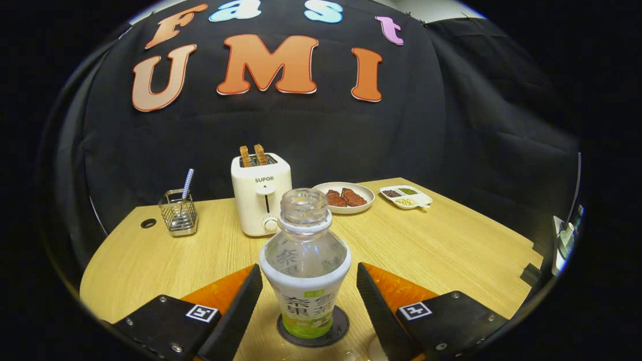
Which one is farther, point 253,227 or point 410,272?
point 253,227

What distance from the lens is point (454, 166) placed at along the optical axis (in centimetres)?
98.7

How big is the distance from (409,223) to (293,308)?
41.8 centimetres

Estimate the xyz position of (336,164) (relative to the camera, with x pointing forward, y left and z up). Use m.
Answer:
(0.745, -0.061, 0.075)

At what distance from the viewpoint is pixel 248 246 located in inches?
13.37

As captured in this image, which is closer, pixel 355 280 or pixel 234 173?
pixel 355 280

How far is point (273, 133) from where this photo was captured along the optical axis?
2.016 ft

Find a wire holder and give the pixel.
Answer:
(178, 212)

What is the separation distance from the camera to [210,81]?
0.47 metres

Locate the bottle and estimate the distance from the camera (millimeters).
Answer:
[305, 268], 103 millimeters

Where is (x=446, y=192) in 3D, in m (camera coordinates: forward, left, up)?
(1.066, -0.837, -0.079)

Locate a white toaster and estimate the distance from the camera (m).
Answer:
[260,194], 0.333 m

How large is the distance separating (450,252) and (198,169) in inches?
30.49

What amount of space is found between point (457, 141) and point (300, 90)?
979mm

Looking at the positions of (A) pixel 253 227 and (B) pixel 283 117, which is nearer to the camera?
(A) pixel 253 227

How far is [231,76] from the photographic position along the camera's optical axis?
489 millimetres

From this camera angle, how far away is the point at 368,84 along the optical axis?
689 mm

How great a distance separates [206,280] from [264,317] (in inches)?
5.04

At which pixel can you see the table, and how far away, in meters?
(443, 250), 0.324 meters

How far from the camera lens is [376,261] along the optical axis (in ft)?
1.04

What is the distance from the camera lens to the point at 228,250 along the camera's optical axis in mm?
321

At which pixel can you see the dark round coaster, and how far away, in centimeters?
(339, 327), 18.0 centimeters

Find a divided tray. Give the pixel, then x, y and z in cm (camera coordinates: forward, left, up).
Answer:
[405, 196], at (58.5, -28.2, -6.0)
